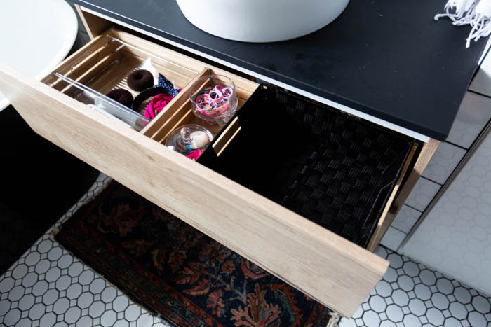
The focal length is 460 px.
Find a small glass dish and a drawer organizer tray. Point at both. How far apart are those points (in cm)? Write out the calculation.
Small glass dish: pixel (214, 99), depth ≈ 88.6 cm
Drawer organizer tray: pixel (312, 160), depth ≈ 92.7 cm
Gap in the image plane ≈ 22.8 cm
Depth gap = 92.7 - 88.6 = 4.1 cm
Straight-line distance = sqrt(gap in the image plane^2 + depth gap^2) = sqrt(22.8^2 + 4.1^2) = 23.2 cm
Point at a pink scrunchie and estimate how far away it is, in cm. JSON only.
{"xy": [157, 105], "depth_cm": 91.5}
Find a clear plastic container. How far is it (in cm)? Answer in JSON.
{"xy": [106, 104], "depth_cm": 90.0}
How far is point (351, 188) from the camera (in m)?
0.886
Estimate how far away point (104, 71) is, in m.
1.003
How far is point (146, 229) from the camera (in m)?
1.262
